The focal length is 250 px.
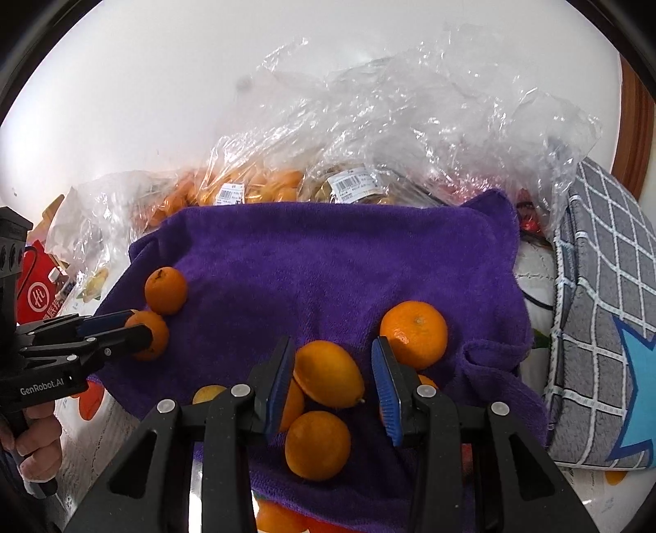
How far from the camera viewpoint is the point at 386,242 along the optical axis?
209 millimetres

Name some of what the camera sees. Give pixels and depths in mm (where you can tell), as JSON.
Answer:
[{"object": "grey checked cushion", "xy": [606, 287]}, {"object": "smaller orange fruit", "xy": [317, 444], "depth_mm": 93}, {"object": "round orange", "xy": [413, 334], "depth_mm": 126}, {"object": "oval orange fruit", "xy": [330, 379], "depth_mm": 115}]

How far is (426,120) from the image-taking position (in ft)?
0.698

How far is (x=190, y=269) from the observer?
23.3 cm

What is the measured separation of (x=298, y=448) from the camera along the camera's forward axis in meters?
0.093

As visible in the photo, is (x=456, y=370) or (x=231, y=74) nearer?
(x=456, y=370)

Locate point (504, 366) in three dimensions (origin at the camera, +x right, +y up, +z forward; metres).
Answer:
(0.089, -0.046, 0.103)

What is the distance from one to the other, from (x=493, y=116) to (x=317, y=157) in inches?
7.82

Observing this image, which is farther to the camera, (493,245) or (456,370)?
(493,245)

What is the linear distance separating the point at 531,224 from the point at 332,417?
0.836 feet

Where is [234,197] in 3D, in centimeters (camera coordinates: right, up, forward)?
(-12.3, 10.1, 28.6)

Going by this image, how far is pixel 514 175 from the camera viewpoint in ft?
0.545

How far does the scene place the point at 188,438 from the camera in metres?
0.061

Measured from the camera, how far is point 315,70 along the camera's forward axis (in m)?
0.247

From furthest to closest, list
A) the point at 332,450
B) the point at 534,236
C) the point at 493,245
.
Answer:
the point at 534,236
the point at 493,245
the point at 332,450

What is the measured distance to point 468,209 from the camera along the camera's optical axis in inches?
7.24

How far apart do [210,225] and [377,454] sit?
26.4 cm

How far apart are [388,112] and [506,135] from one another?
0.421 ft
